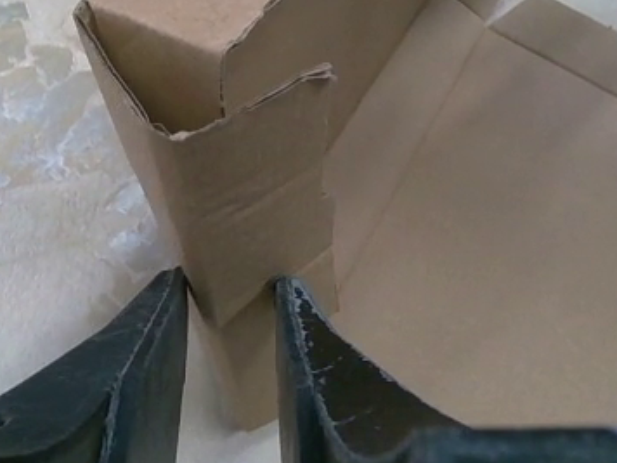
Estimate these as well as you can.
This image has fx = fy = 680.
sensor-to-point (510, 293) distance - 250 millimeters.
camera depth of point (387, 177) - 258 millimeters.
point (240, 443) observed depth - 206 millimeters.
sensor-to-point (108, 243) distance - 219 millimeters.
farther from lens, point (505, 91) or point (47, 210) - Point (505, 91).
point (240, 443) to point (387, 177) dist - 111 millimeters.
